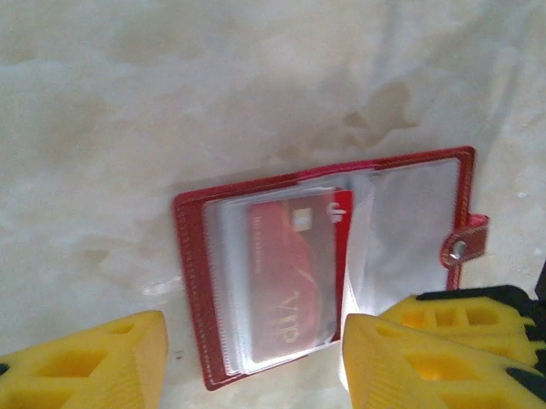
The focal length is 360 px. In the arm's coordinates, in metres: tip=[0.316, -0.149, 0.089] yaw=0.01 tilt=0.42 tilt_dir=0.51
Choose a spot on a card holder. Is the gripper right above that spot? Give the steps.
Card holder: pixel (194, 279)
Where the gripper would land: (193, 237)
Gap right in the image ≈ -0.001 m
Gap up in the image ≈ -0.021 m
Image right, in the arm's axes = (cos(yaw), sin(yaw)) = (cos(0.01), sin(0.01)) = (1.000, 0.010)
Image up, in the arm's axes = (-sin(yaw), cos(yaw)) = (-0.010, 1.000)
Move = gap right * image right + gap up * image up = -0.001 * (1.000, 0.010) + (-0.021) * (-0.010, 1.000) = (-0.001, -0.021) m
Goal = tip + move = (0.316, -0.149) + (-0.001, -0.021) = (0.315, -0.170) m
Distance to move = sqrt((-0.001)^2 + (-0.021)^2) = 0.021 m
Lined up (within 0.02 m)? 0.021 >= 0.02, so no
